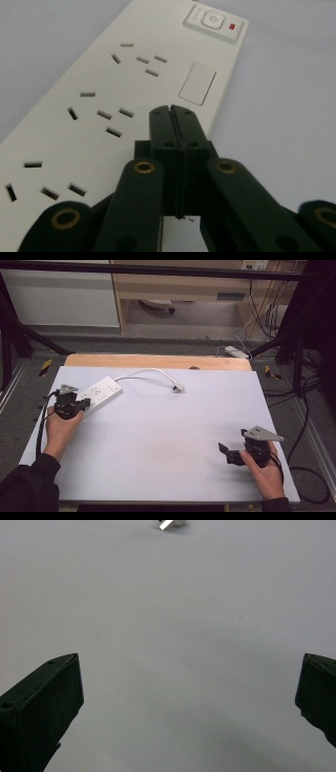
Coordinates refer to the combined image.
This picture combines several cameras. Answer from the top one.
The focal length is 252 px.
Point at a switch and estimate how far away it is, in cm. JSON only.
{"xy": [211, 18], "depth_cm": 17.4}
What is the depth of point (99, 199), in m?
0.105
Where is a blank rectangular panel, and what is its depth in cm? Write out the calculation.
Pixel: (196, 81)
Edge pixels: (187, 78), (209, 88)
Apparent span = sqrt((209 - 187)^2 + (88 - 78)^2) = 24 px
True span: about 1.4 cm
Depth = focal length * true span / apparent span = 252 * 1.4 / 24 = 14.7 cm
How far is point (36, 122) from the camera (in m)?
0.123
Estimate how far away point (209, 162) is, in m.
0.075
